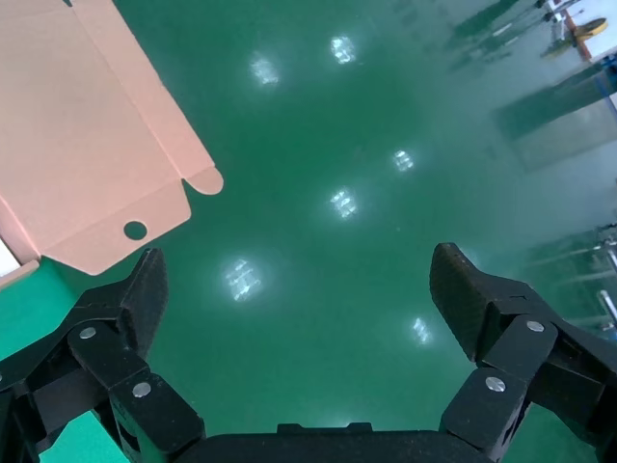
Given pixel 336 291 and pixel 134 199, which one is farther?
pixel 336 291

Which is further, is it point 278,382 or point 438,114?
point 438,114

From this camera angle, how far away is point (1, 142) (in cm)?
36.1

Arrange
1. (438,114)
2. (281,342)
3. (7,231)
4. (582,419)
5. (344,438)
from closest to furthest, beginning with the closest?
1. (344,438)
2. (582,419)
3. (7,231)
4. (281,342)
5. (438,114)

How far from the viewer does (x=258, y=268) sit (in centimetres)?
52.8

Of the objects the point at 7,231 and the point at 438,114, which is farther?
the point at 438,114

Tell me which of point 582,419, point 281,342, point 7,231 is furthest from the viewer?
point 281,342

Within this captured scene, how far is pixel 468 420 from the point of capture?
76 mm

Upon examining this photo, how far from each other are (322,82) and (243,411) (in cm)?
57.0

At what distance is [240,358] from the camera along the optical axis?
471mm

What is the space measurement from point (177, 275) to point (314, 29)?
586 mm

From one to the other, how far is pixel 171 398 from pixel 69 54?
18.79 inches

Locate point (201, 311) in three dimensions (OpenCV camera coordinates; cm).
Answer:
(-11.8, 8.8, 45.5)

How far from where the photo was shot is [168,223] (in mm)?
453

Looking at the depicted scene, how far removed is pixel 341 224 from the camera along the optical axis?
2.216 ft

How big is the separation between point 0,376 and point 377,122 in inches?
33.26

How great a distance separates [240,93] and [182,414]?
580 millimetres

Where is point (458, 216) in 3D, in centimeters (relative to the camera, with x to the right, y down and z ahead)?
(33.8, -3.4, 98.8)

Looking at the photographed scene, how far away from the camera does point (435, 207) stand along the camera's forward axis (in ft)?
3.021

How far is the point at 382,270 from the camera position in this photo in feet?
2.334

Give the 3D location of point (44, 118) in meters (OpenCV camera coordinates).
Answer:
(-0.261, -0.112, 0.394)

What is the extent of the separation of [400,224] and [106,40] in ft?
1.842

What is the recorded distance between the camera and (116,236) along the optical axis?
40.9cm
